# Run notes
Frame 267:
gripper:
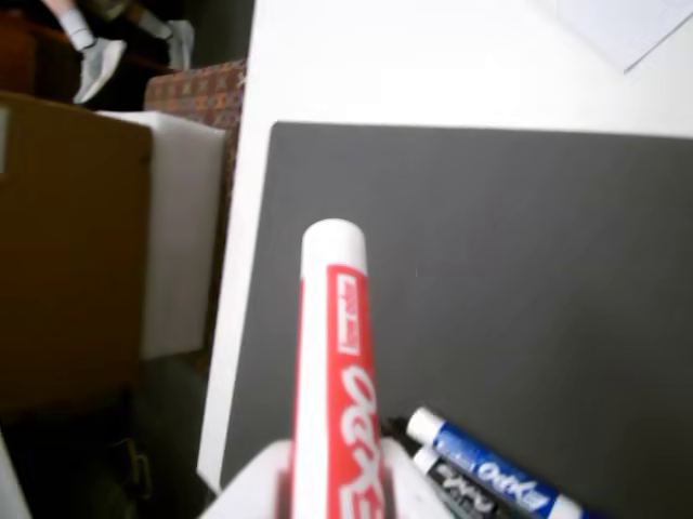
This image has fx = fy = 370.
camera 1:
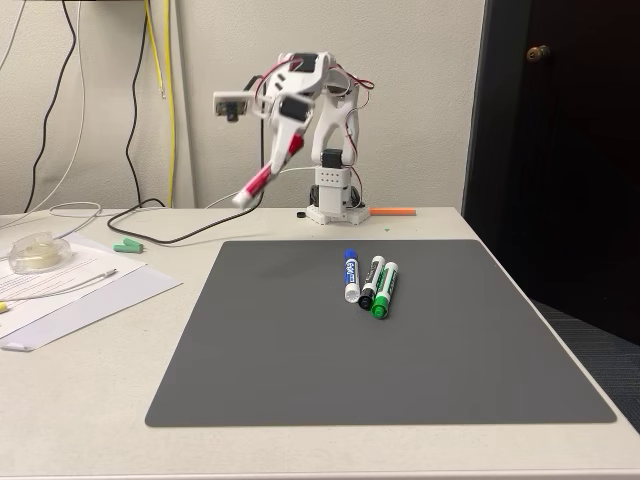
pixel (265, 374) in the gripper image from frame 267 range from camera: 362 millimeters
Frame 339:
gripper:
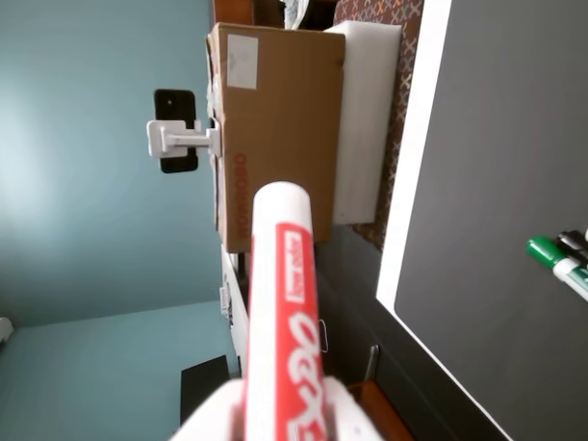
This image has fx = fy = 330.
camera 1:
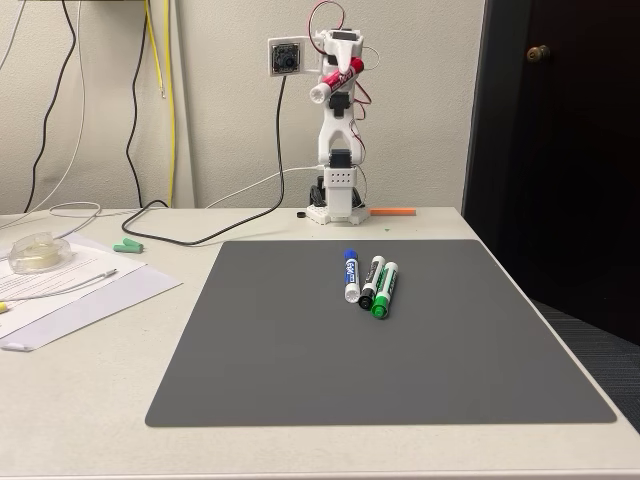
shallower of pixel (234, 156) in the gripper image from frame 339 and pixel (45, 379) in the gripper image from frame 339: pixel (234, 156) in the gripper image from frame 339
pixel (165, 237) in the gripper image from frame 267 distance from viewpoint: 830 millimeters
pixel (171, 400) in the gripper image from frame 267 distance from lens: 2235 millimeters
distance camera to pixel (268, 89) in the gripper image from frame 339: 779 millimeters
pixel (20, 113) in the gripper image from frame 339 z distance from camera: 2315 millimeters
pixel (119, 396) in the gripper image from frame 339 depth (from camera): 2311 millimeters
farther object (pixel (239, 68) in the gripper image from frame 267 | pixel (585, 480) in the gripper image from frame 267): pixel (239, 68) in the gripper image from frame 267
